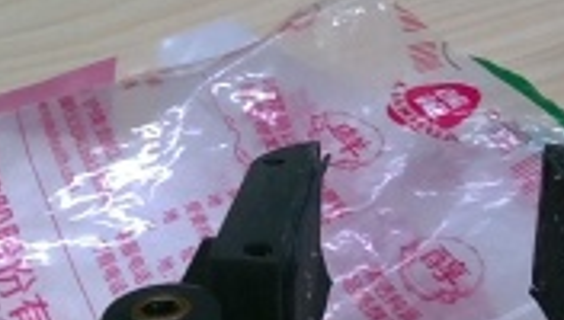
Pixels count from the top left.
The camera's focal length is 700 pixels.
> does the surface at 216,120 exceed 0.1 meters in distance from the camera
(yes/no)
yes
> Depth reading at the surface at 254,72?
0.182 meters
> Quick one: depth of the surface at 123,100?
0.176 meters
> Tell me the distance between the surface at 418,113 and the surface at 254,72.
0.046 meters
